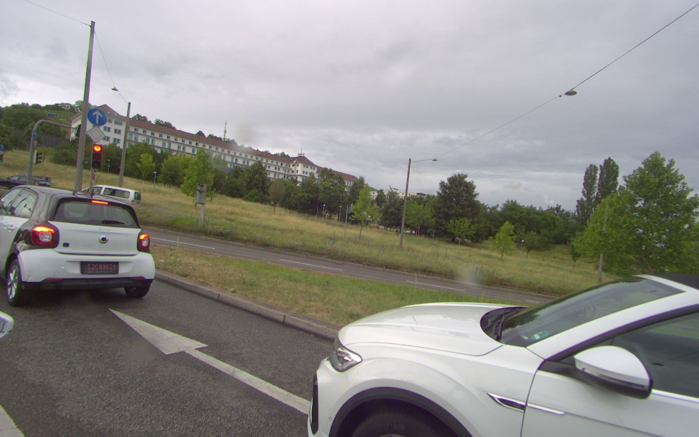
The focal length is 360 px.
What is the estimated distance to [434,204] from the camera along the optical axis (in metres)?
78.1

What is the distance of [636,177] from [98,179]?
74110mm

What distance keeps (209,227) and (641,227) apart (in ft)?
96.8

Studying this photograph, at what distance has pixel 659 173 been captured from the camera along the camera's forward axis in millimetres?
25895

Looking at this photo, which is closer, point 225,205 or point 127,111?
point 127,111

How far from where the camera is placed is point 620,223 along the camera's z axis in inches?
1052

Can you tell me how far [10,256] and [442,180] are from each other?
7746 cm

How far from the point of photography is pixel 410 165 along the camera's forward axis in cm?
4287

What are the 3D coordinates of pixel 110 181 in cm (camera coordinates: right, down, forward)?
(-4183, -783, 6259)

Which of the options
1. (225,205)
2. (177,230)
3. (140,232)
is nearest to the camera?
(140,232)

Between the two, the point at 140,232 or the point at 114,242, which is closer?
the point at 114,242

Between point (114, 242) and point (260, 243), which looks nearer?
point (114, 242)

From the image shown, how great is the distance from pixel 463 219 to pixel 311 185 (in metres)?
33.0

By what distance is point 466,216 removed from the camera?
7571 cm

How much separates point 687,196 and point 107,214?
3523 centimetres

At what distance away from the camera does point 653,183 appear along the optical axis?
25120 mm

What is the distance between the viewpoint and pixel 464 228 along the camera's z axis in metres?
68.2

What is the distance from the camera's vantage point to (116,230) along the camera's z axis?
5.16 m

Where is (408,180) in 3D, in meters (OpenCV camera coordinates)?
(6.86, -5.53, 42.79)

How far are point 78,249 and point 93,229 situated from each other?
32 centimetres

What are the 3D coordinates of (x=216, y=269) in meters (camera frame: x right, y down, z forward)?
(-3.49, 1.02, 9.29)

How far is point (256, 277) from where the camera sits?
867 cm

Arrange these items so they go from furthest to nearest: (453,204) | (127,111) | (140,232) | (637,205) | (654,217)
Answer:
(453,204), (127,111), (637,205), (654,217), (140,232)
